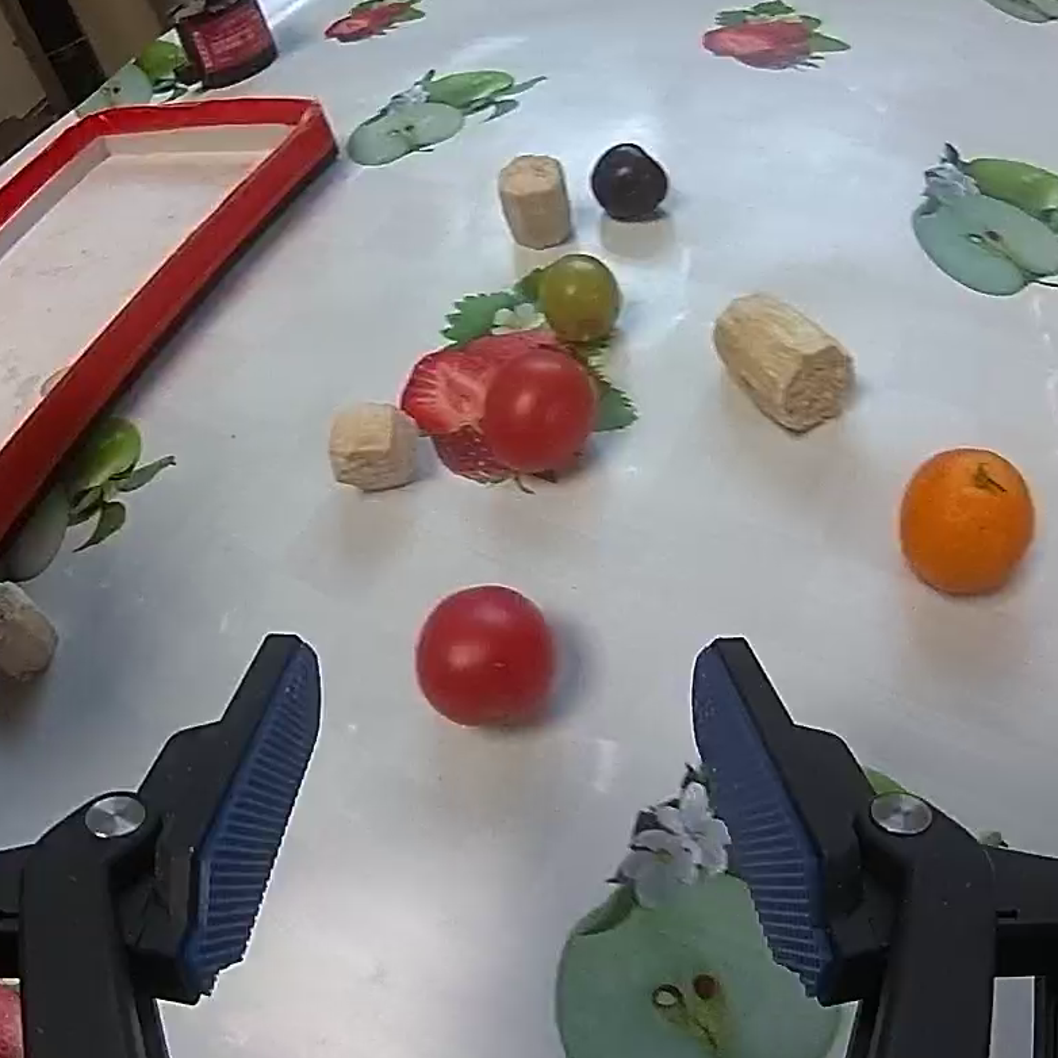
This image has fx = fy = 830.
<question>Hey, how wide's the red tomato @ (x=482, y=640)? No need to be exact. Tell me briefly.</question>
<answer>That'd be about 0.03m.</answer>
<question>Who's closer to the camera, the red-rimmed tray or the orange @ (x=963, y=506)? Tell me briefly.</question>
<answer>It looks like the orange is nearer.</answer>
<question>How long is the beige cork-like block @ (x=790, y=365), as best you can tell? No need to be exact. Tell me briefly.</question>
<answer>close to 0.04m</answer>
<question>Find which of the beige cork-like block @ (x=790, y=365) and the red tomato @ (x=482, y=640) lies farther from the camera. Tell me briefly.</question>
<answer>The beige cork-like block is further.</answer>
